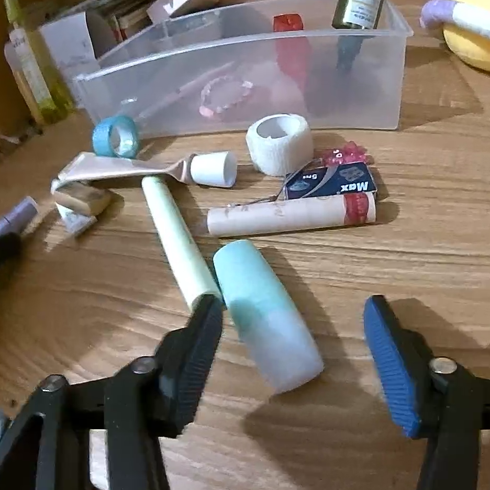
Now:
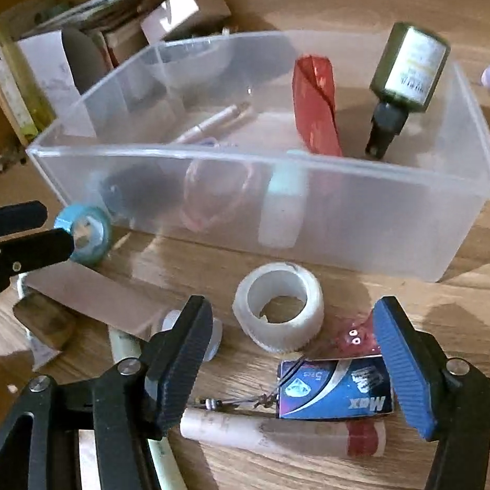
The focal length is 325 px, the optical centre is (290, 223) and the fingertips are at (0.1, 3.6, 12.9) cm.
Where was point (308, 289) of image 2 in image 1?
[298, 121]
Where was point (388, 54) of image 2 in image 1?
[341, 0]
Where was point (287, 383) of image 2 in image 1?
[291, 183]
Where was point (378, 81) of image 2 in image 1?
[337, 20]
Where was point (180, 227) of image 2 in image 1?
[198, 117]
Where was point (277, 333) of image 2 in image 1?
[280, 143]
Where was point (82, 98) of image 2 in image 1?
[103, 57]
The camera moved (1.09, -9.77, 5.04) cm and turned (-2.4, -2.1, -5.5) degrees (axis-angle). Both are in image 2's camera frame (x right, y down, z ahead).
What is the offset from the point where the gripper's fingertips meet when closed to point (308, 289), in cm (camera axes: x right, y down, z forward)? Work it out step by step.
Same point in image 1: (298, 121)
Lens distortion: small
With the camera's turn undone = (298, 121) rotated by (2.4, 2.1, 5.5) degrees = (321, 107)
Shift in y = 107 - 289 = -182 px
Pixels from centre = 107 - 223 = -116 px
Depth = (focal length * move down - pixels from centre * move ahead) / shift = (325 * (-9.77) - (-116) * 5.04) / (-182) = (-3175.25 - (-584.64)) / (-182) = -2590.61 / (-182) = 14.2 cm
Right of the camera = (x - centre x) * depth / focal length = (308 - 290) * 14.2 / 325 = 0.8 cm
Down from the camera = (y - centre y) * depth / focal length = (289 - 223) * 14.2 / 325 = 2.9 cm
From the fingertips = (right, down, depth) - fingertips = (0.8, 2.9, 14.2) - (0.1, 3.6, 12.9) = (0.7, -0.7, 1.3) cm
If I closed now, would that point be between the fingertips? no
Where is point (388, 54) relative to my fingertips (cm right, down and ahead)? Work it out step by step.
Same point in image 1: (341, 0)
Lens distortion: too large to triangulate
Estimated depth ~ 18.0 cm
Right of the camera ~ 6.2 cm
Down from the camera ~ -10.8 cm
From the fingertips = (right, down, depth) - fingertips = (6.2, -10.8, 18.0) - (0.1, 3.6, 12.9) = (6.1, -14.4, 5.1) cm
If I closed now, would that point be between the fingertips? no
